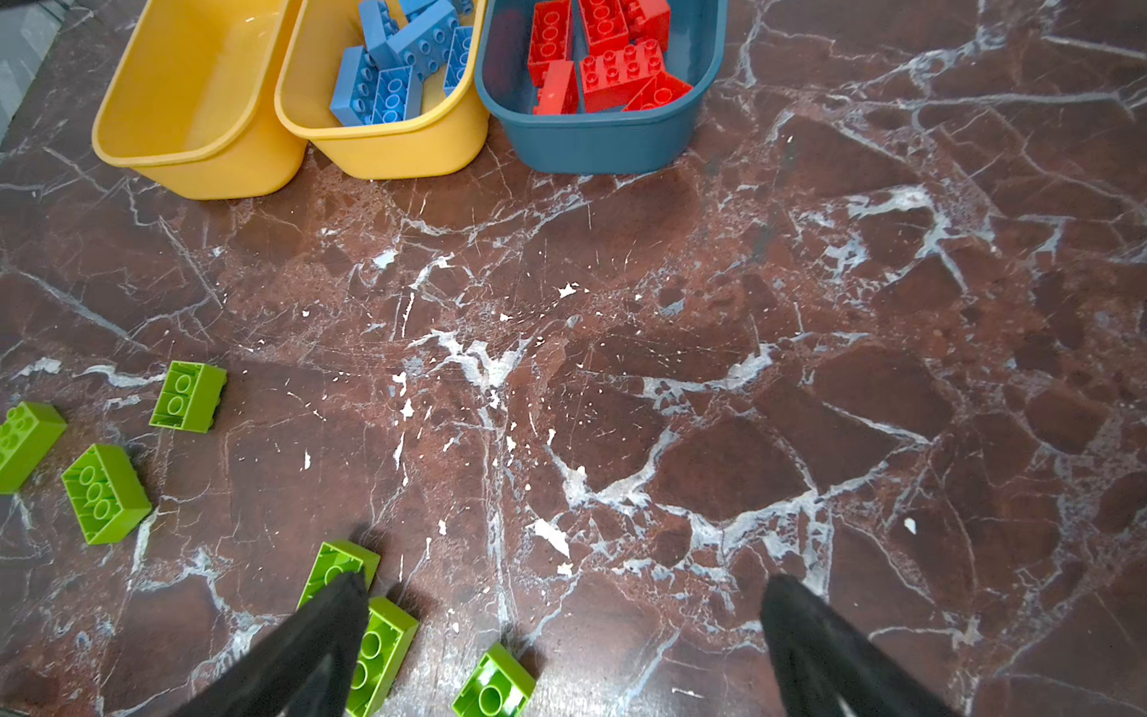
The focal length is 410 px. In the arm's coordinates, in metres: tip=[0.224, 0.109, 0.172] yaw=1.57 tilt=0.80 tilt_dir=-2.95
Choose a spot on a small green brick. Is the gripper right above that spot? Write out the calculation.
Small green brick: pixel (101, 481)
Going straight down, the gripper lands at: (605, 536)
Error right in the picture ≈ -0.377 m
Error up in the picture ≈ 0.035 m
Picture right, in the arm's axes = (cos(yaw), sin(yaw)) = (cos(1.57), sin(1.57)) = (0.001, 1.000)
Picture up, in the arm's axes = (-sin(yaw), cos(yaw)) = (-1.000, 0.001)
Move = error right * picture right + error up * picture up = -0.377 * (0.001, 1.000) + 0.035 * (-1.000, 0.001) = (-0.035, -0.377) m
Goal = tip + move = (0.224, 0.109) + (-0.035, -0.377) = (0.189, -0.268) m
Length of the move = sqrt((-0.035)^2 + (-0.377)^2) = 0.379 m
Lined up (within 0.02 m)? 0.379 >= 0.02, so no
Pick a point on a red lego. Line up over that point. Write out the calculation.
Red lego: pixel (615, 73)
Going straight down, the gripper lands at: (605, 536)
Error right in the picture ≈ 0.024 m
Error up in the picture ≈ 0.312 m
Picture right, in the arm's axes = (cos(yaw), sin(yaw)) = (cos(1.57), sin(1.57)) = (0.001, 1.000)
Picture up, in the arm's axes = (-sin(yaw), cos(yaw)) = (-1.000, 0.001)
Move = error right * picture right + error up * picture up = 0.024 * (0.001, 1.000) + 0.312 * (-1.000, 0.001) = (-0.312, 0.024) m
Goal = tip + move = (0.224, 0.109) + (-0.312, 0.024) = (-0.088, 0.133) m
Length of the move = sqrt((-0.312)^2 + 0.024^2) = 0.313 m
Lined up before moving (within 0.02 m)? 0.313 >= 0.02, so no
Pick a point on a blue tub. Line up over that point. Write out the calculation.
Blue tub: pixel (603, 143)
Going straight down, the gripper lands at: (605, 536)
Error right in the picture ≈ 0.012 m
Error up in the picture ≈ 0.235 m
Picture right, in the arm's axes = (cos(yaw), sin(yaw)) = (cos(1.57), sin(1.57)) = (0.001, 1.000)
Picture up, in the arm's axes = (-sin(yaw), cos(yaw)) = (-1.000, 0.001)
Move = error right * picture right + error up * picture up = 0.012 * (0.001, 1.000) + 0.235 * (-1.000, 0.001) = (-0.235, 0.012) m
Goal = tip + move = (0.224, 0.109) + (-0.235, 0.012) = (-0.011, 0.121) m
Length of the move = sqrt((-0.235)^2 + 0.012^2) = 0.235 m
Lined up before moving (within 0.02 m)? 0.235 >= 0.02, so no
